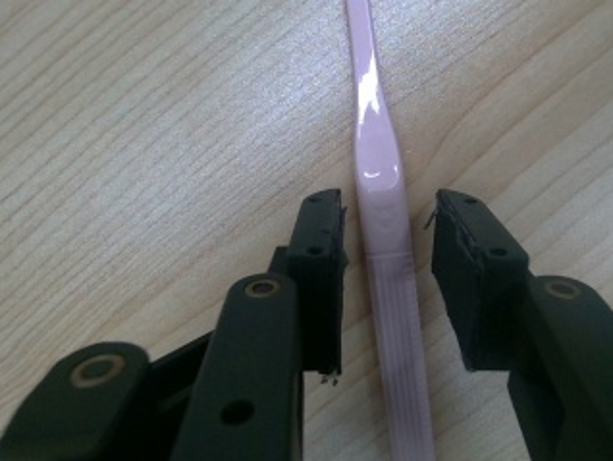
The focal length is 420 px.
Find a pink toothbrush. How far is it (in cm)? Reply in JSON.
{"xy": [380, 176], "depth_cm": 10.9}
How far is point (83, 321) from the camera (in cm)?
11.9
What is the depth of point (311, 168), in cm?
11.3
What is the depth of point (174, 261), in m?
0.116
